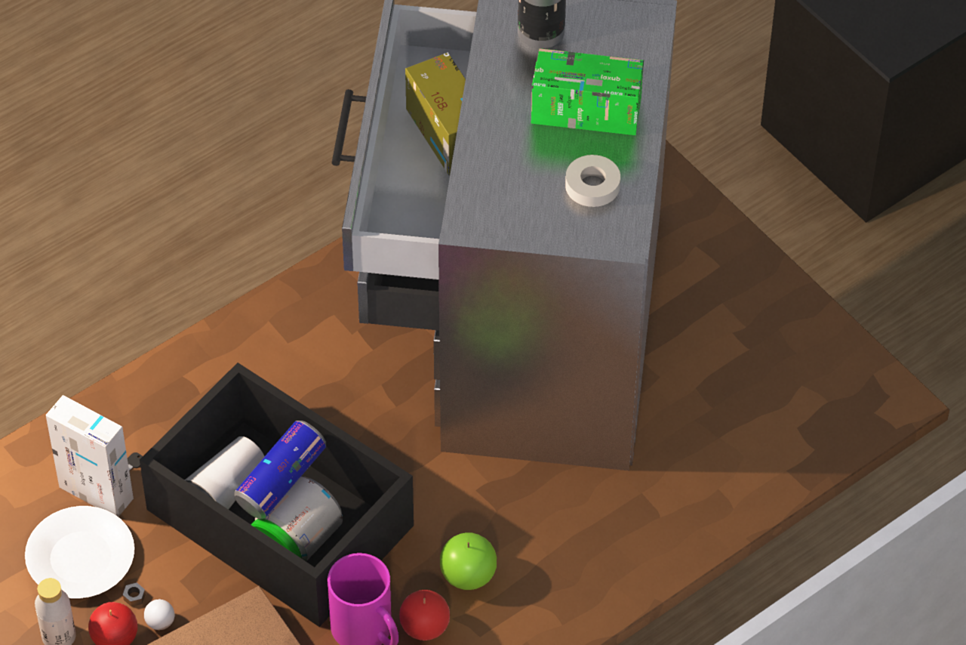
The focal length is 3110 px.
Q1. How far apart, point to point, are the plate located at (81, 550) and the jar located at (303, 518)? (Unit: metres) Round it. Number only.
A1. 0.3

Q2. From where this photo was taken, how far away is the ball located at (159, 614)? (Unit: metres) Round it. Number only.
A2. 4.1

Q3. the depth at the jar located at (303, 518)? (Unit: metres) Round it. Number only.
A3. 4.1

